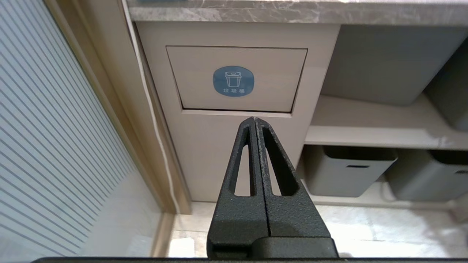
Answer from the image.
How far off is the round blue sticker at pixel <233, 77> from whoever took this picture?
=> Depth: 56.8 centimeters.
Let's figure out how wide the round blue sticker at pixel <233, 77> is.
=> I'd say 9.7 centimeters.
